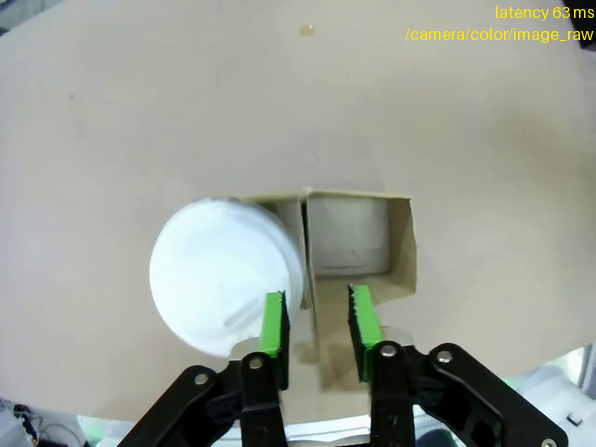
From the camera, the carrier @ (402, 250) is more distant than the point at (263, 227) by 166 millimetres.
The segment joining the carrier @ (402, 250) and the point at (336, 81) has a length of 194 millimetres.
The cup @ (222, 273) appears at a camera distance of 174 millimetres.
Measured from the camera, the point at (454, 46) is 339 millimetres away.
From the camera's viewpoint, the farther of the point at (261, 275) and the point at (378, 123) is the point at (378, 123).
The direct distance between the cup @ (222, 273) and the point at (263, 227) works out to 33 millimetres.
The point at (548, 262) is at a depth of 359 millimetres.
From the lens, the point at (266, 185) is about 350 millimetres away.
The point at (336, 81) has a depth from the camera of 342 millimetres.
